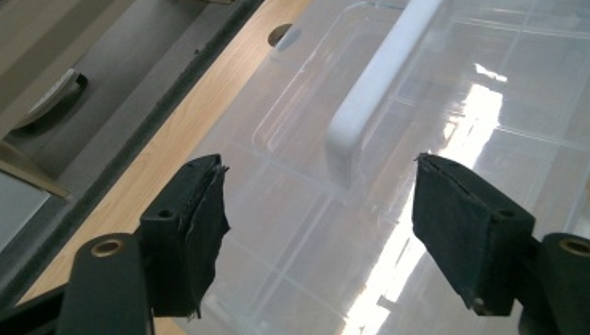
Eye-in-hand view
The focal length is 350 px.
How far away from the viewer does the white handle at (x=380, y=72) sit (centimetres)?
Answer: 13.5 cm
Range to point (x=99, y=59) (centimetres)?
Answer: 177.8 cm
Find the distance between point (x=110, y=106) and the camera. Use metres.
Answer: 1.553 m
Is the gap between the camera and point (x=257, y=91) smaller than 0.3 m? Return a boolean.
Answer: False
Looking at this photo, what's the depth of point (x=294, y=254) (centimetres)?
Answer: 34.7 cm
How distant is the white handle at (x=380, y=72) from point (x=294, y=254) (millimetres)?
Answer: 248 mm
